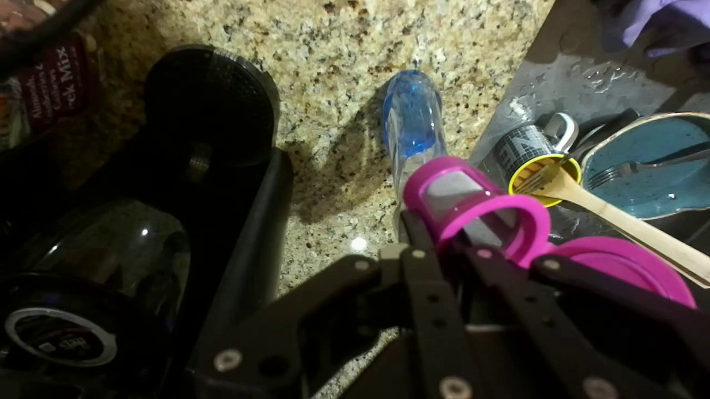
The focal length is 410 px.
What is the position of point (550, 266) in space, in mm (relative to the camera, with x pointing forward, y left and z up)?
(120, -57, -20)

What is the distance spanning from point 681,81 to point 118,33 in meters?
0.676

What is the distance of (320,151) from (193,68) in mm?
151

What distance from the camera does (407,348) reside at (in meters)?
0.089

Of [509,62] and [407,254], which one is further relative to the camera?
[509,62]

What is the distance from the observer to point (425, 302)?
97 millimetres

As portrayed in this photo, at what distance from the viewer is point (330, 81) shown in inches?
15.62

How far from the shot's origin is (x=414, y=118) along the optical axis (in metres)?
0.307

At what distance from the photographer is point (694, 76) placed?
54.1cm

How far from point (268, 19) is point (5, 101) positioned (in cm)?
20.6

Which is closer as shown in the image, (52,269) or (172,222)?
(52,269)

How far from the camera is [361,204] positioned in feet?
1.626

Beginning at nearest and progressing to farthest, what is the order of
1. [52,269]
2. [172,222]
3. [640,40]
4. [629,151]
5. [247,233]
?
[52,269]
[172,222]
[247,233]
[640,40]
[629,151]

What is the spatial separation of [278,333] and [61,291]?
0.500 feet

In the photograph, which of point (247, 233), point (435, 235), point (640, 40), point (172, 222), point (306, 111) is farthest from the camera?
point (640, 40)

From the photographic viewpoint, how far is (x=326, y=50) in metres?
0.378

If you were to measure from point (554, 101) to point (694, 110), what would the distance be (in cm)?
19.7

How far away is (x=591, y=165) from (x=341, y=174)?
1.147 ft

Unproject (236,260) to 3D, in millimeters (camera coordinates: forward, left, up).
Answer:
(304, 90, -45)

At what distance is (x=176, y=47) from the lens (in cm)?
37.9

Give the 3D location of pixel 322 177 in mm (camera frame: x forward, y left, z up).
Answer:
(471, 41, 27)

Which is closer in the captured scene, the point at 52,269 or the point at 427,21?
the point at 52,269

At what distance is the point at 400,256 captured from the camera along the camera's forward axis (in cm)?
13.0
